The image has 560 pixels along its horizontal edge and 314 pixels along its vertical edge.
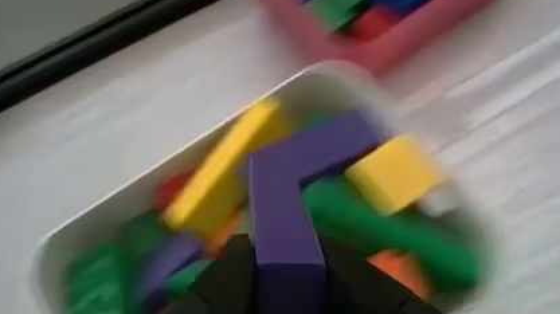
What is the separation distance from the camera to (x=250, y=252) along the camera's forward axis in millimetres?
91

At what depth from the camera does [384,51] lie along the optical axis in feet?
0.937

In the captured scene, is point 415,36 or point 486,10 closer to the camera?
point 415,36

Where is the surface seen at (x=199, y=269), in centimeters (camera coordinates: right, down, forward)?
(-4.0, 5.5, 20.8)

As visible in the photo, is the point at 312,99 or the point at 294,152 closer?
the point at 294,152

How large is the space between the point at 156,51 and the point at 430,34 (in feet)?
0.664

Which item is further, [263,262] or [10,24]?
[10,24]

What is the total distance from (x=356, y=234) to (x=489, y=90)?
18.9 centimetres

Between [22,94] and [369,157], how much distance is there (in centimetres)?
27.1

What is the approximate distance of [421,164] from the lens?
217mm

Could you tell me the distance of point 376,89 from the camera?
323 millimetres

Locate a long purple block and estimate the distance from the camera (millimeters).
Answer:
[284,207], 115 millimeters

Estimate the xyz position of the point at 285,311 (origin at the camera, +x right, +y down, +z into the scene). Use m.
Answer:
(0.001, 0.031, 0.085)

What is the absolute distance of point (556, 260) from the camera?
278 mm

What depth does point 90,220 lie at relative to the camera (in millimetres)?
213

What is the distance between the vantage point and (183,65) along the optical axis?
337mm

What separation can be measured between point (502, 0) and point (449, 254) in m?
0.235

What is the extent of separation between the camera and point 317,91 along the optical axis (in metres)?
0.243
